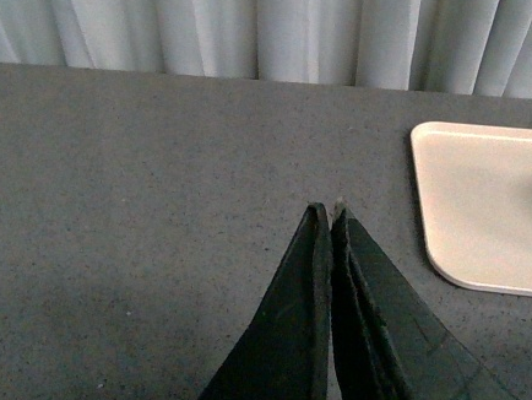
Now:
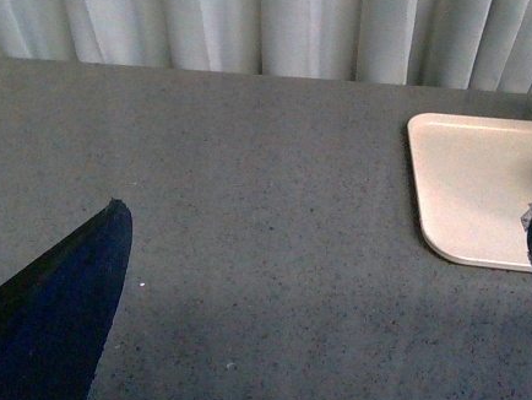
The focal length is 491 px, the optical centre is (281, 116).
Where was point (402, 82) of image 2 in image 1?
[404, 87]
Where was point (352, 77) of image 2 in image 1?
[352, 81]
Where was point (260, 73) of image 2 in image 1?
[256, 77]
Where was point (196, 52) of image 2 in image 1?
[190, 55]
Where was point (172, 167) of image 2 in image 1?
[163, 181]
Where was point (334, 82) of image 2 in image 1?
[333, 88]
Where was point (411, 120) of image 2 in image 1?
[414, 129]
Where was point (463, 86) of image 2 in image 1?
[468, 91]
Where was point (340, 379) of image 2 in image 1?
out of view
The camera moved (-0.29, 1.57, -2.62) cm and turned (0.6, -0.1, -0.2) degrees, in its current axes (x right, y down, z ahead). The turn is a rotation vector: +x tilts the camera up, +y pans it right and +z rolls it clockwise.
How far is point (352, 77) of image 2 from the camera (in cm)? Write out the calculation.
In image 1: (352, 81)
Lens distortion: small
Corrected for the turn = (352, 81) rotated by (-0.6, 0.1, 0.2) degrees = (353, 86)
Disparity in y = 86 - 77 = 9 px, too small to triangulate
Depth ≈ 70.2 cm
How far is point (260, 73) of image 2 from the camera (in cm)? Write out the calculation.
In image 1: (256, 77)
Lens distortion: small
Corrected for the turn = (256, 77) rotated by (-0.6, 0.1, 0.2) degrees = (257, 82)
Disparity in y = 82 - 73 = 9 px, too small to triangulate
Depth ≈ 71.6 cm
